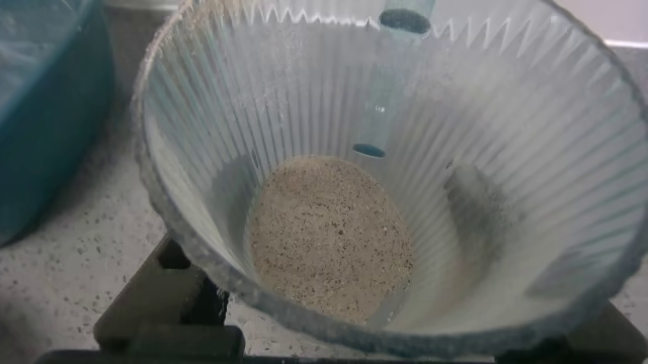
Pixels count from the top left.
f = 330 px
Is the separation between the spot at (x=80, y=244) and the camera under 80 millimeters?
no
From the spot at (x=123, y=40), how far is the spot at (x=98, y=297) in millimeters? Number only.
201
I'd like the distance from the camera to the spot at (x=21, y=146). I need it in millimeters. Number only.
149
